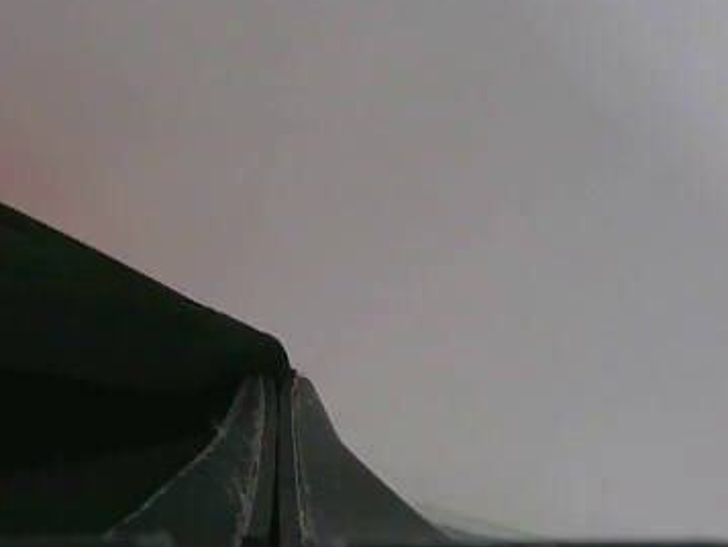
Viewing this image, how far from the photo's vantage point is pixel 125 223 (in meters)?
0.398

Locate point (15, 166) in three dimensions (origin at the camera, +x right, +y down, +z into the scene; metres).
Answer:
(-0.175, -0.054, 0.386)

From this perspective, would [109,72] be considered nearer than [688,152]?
No

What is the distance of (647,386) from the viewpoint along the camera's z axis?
402 millimetres

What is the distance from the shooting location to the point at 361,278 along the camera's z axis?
1.281 feet

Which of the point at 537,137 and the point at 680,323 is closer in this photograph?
the point at 537,137

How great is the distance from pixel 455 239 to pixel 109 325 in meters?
0.182

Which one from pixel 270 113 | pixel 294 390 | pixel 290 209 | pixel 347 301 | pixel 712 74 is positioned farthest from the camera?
pixel 347 301

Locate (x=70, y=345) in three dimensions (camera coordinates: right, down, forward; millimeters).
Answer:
(-86, 21, 227)

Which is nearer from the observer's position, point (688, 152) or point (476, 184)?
point (688, 152)

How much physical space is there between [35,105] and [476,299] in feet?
0.738

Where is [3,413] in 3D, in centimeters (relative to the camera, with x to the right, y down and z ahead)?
(-11.1, 4.3, 23.4)

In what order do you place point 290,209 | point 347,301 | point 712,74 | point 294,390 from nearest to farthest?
point 294,390 → point 712,74 → point 290,209 → point 347,301

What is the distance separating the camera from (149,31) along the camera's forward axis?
1.040 feet

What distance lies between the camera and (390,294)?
0.395 metres

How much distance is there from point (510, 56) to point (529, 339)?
0.152 m

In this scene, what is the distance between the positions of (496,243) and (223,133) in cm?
13.0

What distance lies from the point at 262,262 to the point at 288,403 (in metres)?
0.277

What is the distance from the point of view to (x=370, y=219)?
36.3 cm

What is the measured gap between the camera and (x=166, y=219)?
0.390 meters

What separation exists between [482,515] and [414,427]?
0.095 m

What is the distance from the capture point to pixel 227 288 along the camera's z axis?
1.369 feet

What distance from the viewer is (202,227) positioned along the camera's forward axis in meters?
0.389
